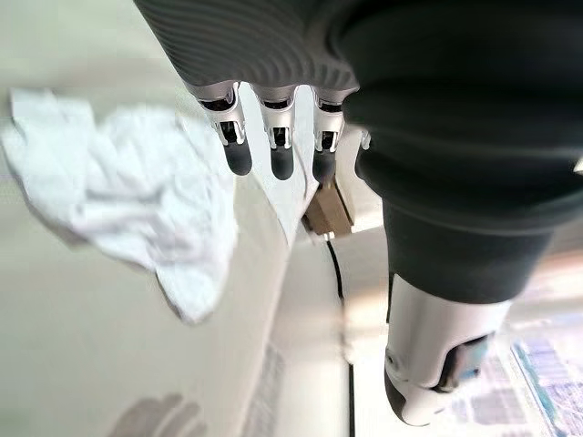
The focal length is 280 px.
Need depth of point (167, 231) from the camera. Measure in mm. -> Somewhere near 284 millimeters.
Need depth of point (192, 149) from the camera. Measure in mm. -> Somewhere near 331 millimeters.
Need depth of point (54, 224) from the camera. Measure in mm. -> Somewhere near 218 millimeters.
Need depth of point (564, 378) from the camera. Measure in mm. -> Somewhere near 1643 millimeters.
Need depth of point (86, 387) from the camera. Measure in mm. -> Somewhere near 231 millimeters.
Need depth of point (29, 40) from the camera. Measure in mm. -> Somewhere near 217 millimeters.
